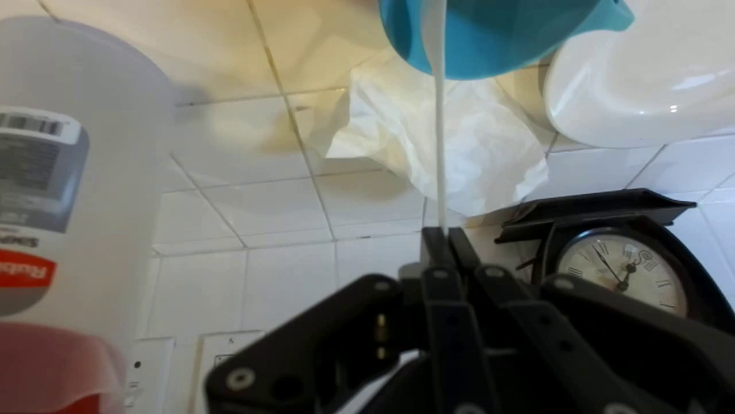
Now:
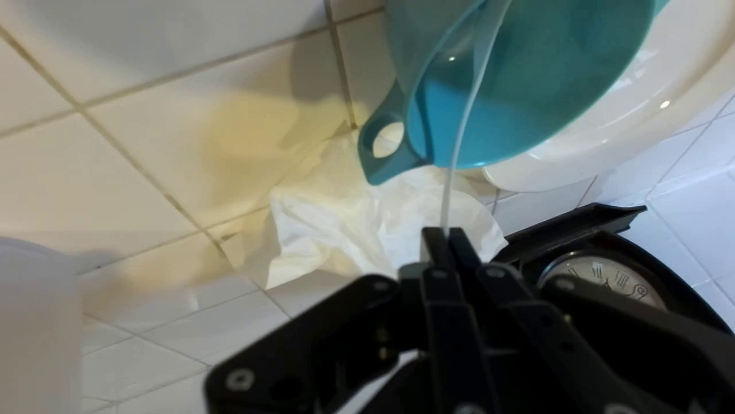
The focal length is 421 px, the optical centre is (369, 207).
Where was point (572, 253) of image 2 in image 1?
[608, 228]
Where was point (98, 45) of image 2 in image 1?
out of view
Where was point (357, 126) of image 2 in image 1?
hidden
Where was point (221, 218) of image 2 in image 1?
[302, 87]
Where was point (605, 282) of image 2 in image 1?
[632, 262]
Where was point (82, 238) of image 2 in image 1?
[188, 70]
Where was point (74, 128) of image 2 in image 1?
out of view
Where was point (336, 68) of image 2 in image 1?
out of view
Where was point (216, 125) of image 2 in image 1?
out of view
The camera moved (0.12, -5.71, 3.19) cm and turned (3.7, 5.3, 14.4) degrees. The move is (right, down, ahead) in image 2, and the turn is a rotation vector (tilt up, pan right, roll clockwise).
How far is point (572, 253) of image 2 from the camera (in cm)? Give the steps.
Same point in image 1: (608, 228)
Lens distortion: small
Without the rotation = (608, 228) rotated by (-3.7, -5.3, -14.4) degrees = (561, 201)
Shift in y = 201 - 253 = -52 px
Pixels from centre = 201 - 207 = -6 px
Depth = (focal length * move down - pixels from centre * move ahead) / shift = (421 * (-5.71) - (-6) * 3.19) / (-52) = (-2403.91 - (-19.14)) / (-52) = -2384.77 / (-52) = 45.9 cm
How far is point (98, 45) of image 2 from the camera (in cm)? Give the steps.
Same point in image 1: out of view, so can't triangulate
Estimated depth ~ 16.2 cm
